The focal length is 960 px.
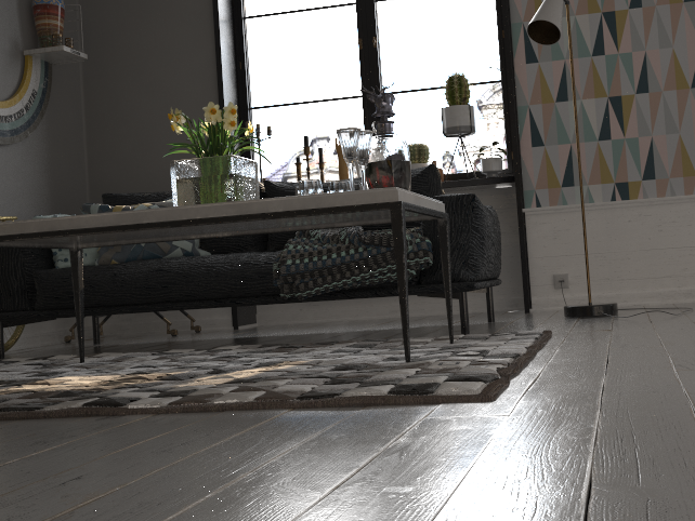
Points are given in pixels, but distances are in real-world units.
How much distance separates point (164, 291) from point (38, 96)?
84.3 inches

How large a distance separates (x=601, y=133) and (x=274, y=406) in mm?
3821

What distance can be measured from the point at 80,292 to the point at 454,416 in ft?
7.58

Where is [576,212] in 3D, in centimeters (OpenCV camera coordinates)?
(130, -27, 538)

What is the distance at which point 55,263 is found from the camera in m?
4.55

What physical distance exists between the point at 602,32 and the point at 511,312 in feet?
5.56

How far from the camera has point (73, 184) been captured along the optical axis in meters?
6.09

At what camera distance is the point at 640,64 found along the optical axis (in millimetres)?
5283

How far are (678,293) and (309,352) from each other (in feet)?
8.89

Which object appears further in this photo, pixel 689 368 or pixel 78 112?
pixel 78 112

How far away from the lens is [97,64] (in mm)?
6225

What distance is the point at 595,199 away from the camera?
5353mm

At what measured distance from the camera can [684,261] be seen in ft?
17.1

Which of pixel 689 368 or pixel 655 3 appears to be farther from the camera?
pixel 655 3

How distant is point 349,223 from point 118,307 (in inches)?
55.4

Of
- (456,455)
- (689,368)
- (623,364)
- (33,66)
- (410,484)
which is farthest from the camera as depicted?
(33,66)

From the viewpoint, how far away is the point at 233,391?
2.21 m

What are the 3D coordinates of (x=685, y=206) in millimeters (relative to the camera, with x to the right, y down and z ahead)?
(1882, -297, 5209)

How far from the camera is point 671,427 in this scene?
4.76 feet

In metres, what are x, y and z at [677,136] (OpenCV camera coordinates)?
(1.84, -0.69, 5.23)

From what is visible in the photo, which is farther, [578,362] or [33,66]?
[33,66]

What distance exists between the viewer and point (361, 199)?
2.68 meters

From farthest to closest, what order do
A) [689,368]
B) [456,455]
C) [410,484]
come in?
1. [689,368]
2. [456,455]
3. [410,484]
